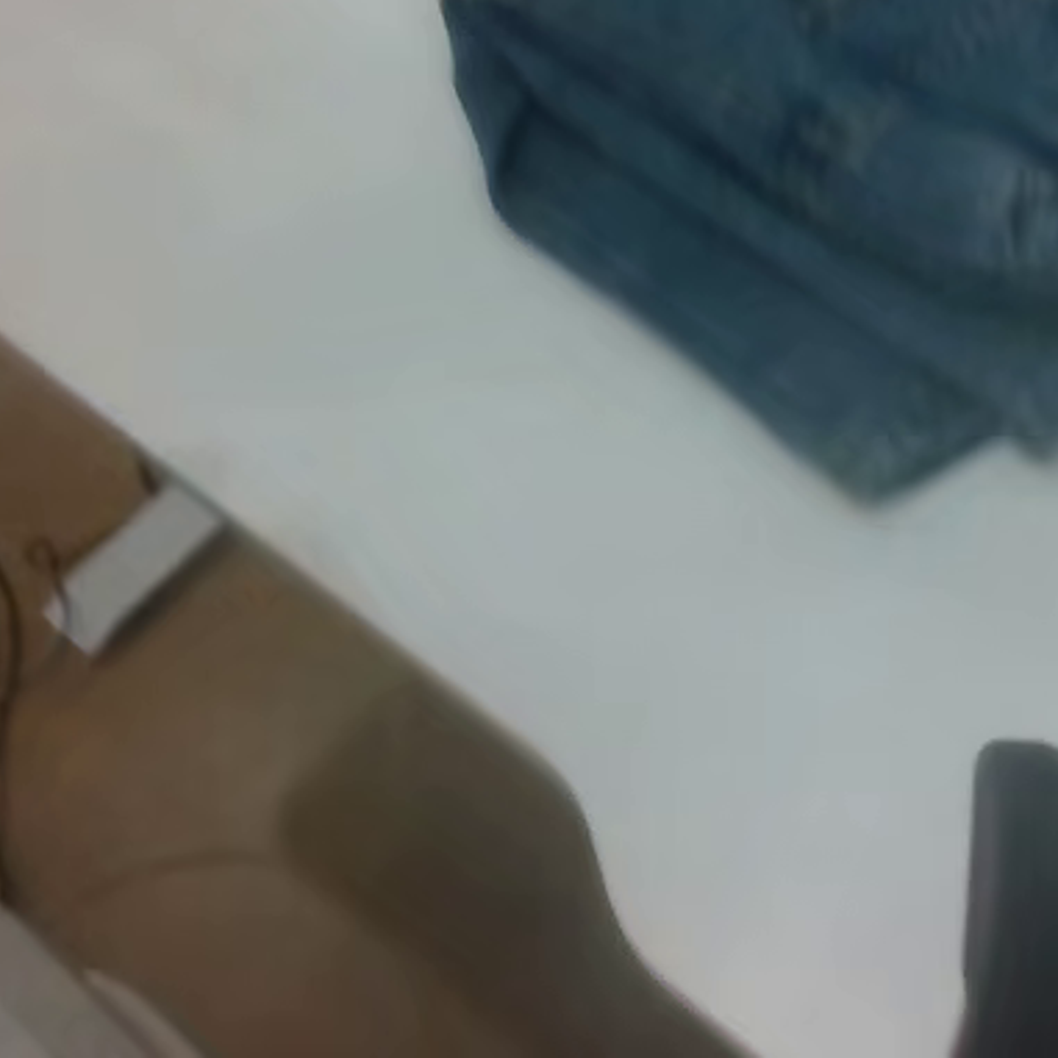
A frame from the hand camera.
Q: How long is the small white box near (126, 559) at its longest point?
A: 5.4 centimeters
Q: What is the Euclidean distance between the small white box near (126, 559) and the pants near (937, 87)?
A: 29.3 centimeters
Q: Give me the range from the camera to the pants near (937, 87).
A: 55.1 centimeters
